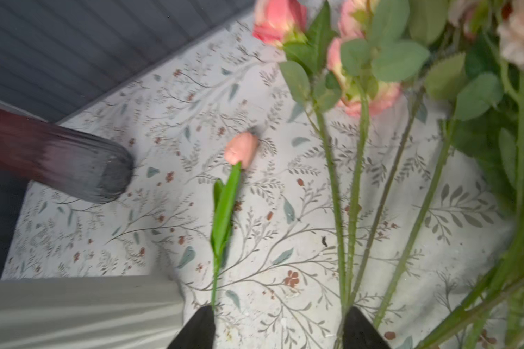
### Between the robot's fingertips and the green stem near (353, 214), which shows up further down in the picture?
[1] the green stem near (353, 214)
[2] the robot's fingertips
[2] the robot's fingertips

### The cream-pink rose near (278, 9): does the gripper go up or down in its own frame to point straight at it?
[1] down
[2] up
[2] up

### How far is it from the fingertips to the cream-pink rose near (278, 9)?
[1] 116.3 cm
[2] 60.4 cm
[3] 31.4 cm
[3] 31.4 cm

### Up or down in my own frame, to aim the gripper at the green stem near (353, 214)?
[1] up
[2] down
[2] down

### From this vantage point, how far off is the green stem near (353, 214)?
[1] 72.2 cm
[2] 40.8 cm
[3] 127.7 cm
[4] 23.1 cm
[4] 23.1 cm

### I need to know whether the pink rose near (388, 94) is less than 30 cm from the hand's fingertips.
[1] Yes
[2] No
[1] Yes

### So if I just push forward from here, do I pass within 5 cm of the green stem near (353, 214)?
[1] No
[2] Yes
[1] No

